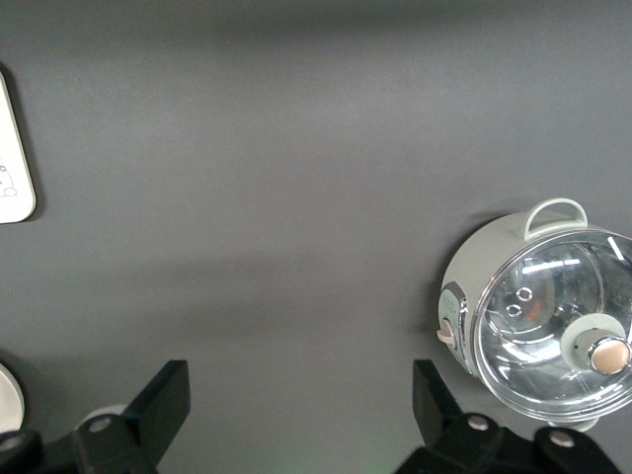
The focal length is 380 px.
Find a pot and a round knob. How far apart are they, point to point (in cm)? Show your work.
Pot: pixel (538, 310), depth ≈ 51.0 cm
Round knob: pixel (608, 355), depth ≈ 39.7 cm
Offset in the image plane ≈ 2.7 cm
Depth offset = 51.0 - 39.7 = 11.3 cm
Total distance = √(offset in the image plane² + depth offset²) = √(2.7² + 11.3²) = 11.6 cm
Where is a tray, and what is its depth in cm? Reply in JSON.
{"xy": [13, 159], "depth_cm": 52.3}
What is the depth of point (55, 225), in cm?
55.0
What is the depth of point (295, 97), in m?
0.510
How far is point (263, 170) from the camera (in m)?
0.532
